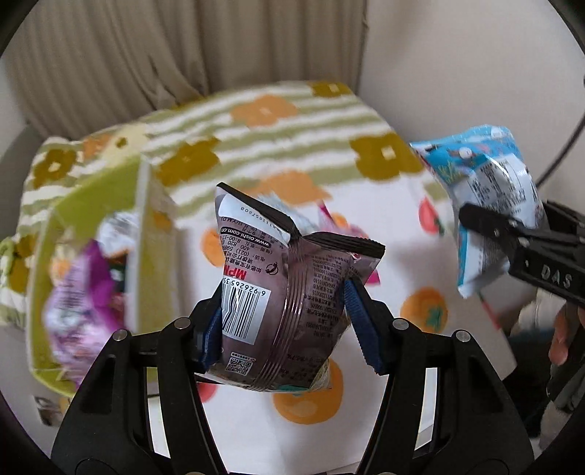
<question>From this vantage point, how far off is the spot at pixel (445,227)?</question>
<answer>334 mm</answer>
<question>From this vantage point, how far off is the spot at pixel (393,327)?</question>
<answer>71 mm</answer>
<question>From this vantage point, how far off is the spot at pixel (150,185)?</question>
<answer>256 mm</answer>
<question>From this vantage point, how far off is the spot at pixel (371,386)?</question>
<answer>216 mm</answer>
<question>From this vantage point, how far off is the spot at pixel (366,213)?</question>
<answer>362 mm</answer>
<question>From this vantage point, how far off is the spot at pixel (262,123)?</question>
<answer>834 mm</answer>
